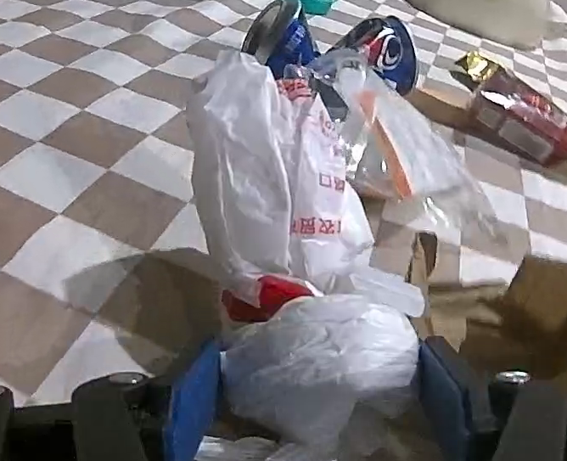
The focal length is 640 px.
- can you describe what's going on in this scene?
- a gripper at the bottom of the view is closed around a crumpled white plastic bag with red printing on it. behind it, on a brown and white checkered cloth, there are blue cans, a clear plastic wrapper with an orange stripe and some other packaging. a piece of brown cardboard or paper sits on the right.
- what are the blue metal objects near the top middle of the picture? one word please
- cans
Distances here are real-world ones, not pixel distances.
- Compute the norm of the vector from the point at (96,406) to the point at (10,143). Round it. Write numbers in words.
- twenty centimetres
- How much farther into the scene does the point at (499,102) lie than the point at (96,406)? Round it. Write numbers in words.
- twenty-eight centimetres
- How far do you reckon the point at (4,318) is from the crumpled white plastic bag at (297,230)? Round it. Write numbers in words.
- ten centimetres
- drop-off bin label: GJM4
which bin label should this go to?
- bin GJM4
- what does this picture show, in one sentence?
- a gripper holding a white plastic bag over a checkered cloth scattered with empty-looking packaging and drink containers.
